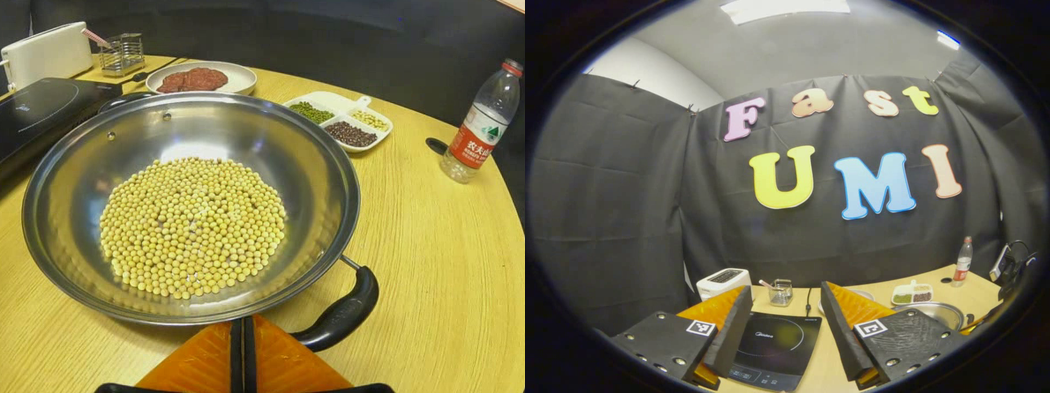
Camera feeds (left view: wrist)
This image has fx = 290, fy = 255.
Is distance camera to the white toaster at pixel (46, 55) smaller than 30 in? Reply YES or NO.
YES
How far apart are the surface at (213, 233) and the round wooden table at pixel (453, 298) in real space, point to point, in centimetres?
24.3 cm
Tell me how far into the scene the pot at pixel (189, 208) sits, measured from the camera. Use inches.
9.9 in
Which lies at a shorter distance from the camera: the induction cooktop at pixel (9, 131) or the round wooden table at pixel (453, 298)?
The round wooden table
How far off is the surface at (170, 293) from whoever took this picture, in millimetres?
194 mm
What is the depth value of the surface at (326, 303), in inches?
8.2 in
